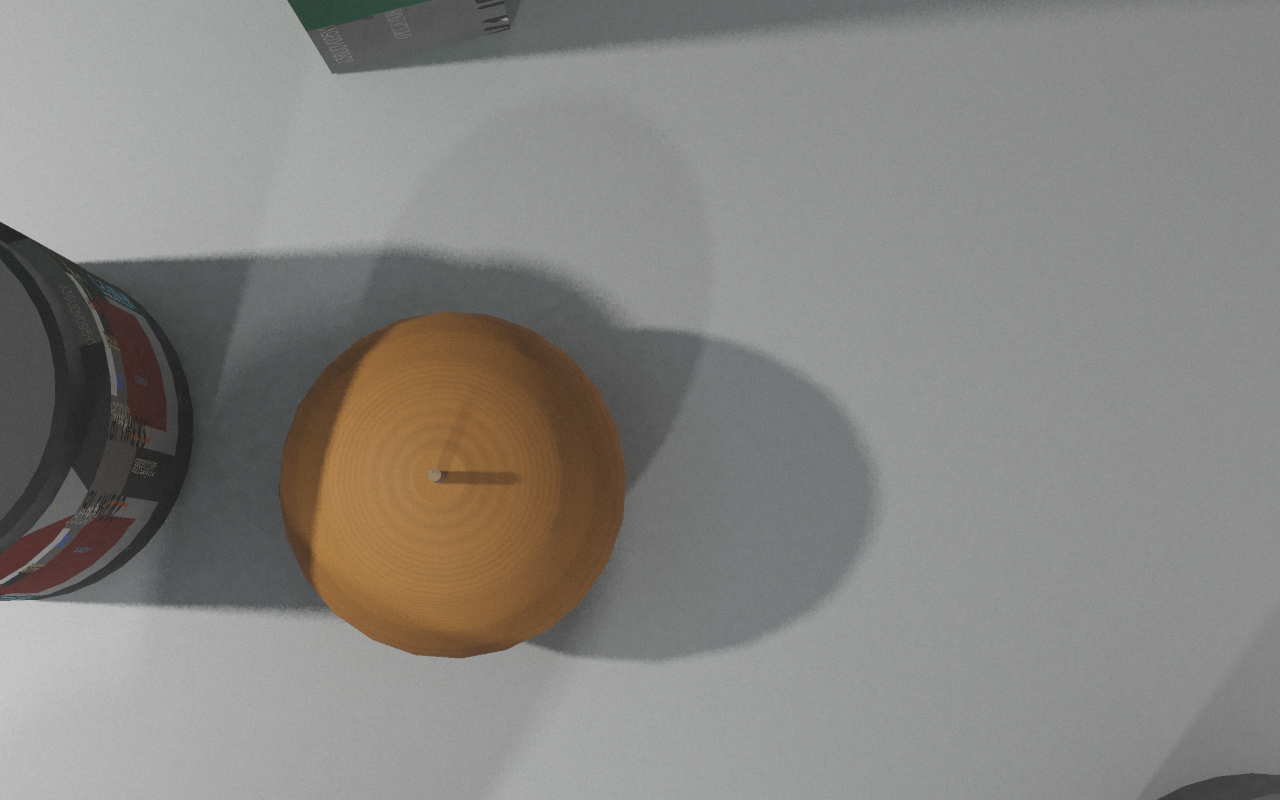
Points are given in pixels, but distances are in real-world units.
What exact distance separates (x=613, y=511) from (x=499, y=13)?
117 millimetres

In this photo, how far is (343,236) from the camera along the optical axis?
484mm

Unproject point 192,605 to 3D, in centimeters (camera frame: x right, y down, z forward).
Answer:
(-10.0, 4.6, 47.7)

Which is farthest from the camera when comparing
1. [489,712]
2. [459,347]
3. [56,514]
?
[489,712]

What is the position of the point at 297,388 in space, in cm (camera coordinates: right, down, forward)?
(-7.7, -0.3, 48.1)

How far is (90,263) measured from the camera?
1.587 ft

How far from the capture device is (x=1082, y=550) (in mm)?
478

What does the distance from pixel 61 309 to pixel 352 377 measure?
60mm

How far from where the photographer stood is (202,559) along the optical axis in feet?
1.569

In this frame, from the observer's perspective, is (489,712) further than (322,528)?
Yes

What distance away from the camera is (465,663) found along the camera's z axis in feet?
1.563

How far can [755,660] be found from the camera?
476 millimetres

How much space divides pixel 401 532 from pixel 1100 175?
0.183 meters

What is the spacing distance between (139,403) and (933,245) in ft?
0.588

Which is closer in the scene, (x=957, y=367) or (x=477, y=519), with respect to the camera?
(x=477, y=519)

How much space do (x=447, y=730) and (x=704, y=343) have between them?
103 mm

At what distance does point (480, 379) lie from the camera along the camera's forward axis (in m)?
0.420

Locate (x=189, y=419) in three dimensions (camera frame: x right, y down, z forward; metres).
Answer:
(-0.099, 0.004, 0.471)

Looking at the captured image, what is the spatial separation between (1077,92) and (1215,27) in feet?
0.115

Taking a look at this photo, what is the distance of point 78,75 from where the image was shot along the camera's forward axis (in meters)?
0.487

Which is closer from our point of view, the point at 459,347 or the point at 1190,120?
the point at 459,347

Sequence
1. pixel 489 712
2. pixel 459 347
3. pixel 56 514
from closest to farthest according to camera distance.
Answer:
pixel 56 514 → pixel 459 347 → pixel 489 712

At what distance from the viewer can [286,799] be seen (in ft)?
1.554
